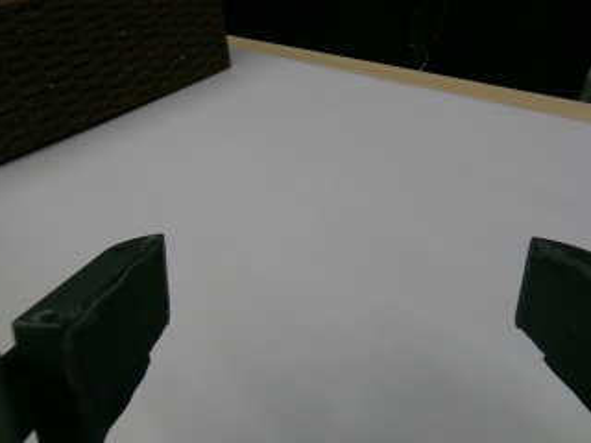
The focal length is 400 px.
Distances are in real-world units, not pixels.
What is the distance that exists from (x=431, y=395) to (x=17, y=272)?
26.8cm

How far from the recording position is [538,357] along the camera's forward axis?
19.4 cm

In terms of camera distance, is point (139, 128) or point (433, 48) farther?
point (433, 48)

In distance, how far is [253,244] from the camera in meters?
0.27

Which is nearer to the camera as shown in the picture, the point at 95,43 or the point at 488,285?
the point at 488,285

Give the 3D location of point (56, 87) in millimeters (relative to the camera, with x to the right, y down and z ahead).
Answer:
(-231, -130, 390)

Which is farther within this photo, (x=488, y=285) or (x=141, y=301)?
(x=488, y=285)

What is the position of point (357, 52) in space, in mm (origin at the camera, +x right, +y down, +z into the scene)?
(236, -642, 1516)

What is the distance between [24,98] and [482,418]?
0.44 metres

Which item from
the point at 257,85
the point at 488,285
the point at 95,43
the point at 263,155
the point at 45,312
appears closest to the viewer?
the point at 45,312

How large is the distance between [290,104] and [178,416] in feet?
1.12

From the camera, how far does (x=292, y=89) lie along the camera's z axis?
1.545 feet

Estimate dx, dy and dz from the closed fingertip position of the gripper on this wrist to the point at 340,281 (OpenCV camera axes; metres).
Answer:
(0.017, 0.030, 0.131)

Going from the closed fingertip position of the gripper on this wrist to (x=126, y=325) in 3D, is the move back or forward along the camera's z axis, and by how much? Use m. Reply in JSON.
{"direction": "back", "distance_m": 0.038}

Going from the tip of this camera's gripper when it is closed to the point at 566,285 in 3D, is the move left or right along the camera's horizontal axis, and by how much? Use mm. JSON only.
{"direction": "right", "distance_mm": 43}

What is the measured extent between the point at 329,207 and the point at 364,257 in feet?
0.18

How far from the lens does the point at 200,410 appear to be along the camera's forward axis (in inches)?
7.39

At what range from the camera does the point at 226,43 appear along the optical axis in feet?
1.72

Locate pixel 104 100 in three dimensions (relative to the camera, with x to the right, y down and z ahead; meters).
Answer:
(-0.203, -0.129, 0.429)

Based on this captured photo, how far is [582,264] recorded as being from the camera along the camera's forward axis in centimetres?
7.6

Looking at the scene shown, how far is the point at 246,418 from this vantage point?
0.18 metres

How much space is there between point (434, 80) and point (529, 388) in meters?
0.42

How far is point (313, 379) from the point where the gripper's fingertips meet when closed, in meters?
0.11

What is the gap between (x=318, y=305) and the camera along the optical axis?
0.756ft

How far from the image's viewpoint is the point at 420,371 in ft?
0.64

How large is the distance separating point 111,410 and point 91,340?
1.5cm

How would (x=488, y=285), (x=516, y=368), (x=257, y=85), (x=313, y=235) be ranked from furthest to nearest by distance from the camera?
1. (x=257, y=85)
2. (x=313, y=235)
3. (x=488, y=285)
4. (x=516, y=368)
